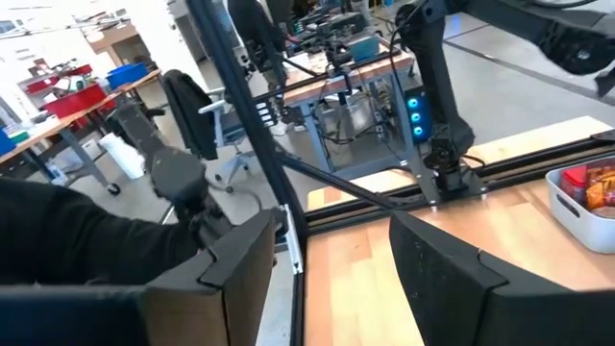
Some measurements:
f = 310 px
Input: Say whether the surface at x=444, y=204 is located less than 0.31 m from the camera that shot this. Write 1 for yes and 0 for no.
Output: 0
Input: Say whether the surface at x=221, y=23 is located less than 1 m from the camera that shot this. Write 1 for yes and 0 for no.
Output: 1
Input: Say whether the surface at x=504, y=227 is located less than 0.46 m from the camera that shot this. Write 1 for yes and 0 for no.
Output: 0
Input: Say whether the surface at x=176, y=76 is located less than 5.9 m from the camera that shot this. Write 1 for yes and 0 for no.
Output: 1
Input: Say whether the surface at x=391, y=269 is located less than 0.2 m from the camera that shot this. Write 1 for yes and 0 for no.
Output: 0
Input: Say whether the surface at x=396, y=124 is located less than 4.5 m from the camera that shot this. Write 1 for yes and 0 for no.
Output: 1
